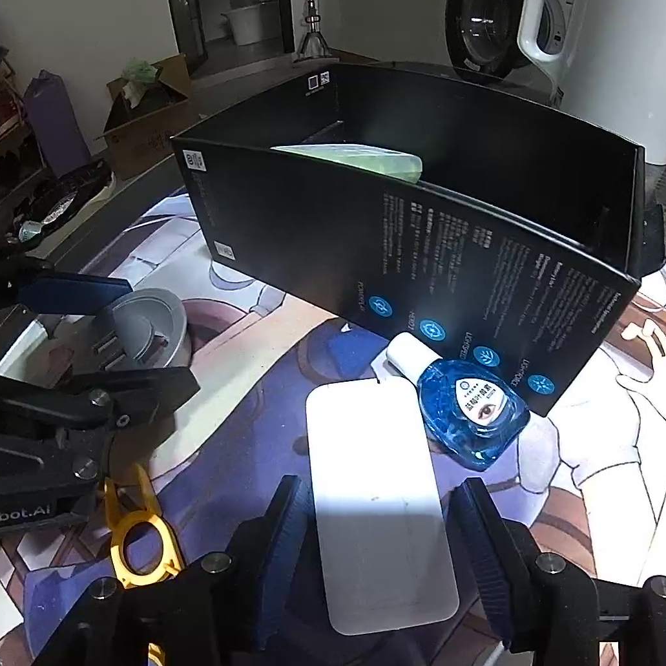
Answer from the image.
In a coordinate system for this image where y increases upward, would the blue eye-drop bottle located at (469, 407) get a lower y value than the white power bank located at (387, 565)?
no
Is the blue eye-drop bottle located at (469, 407) closest to the right or left edge of the photo?
right
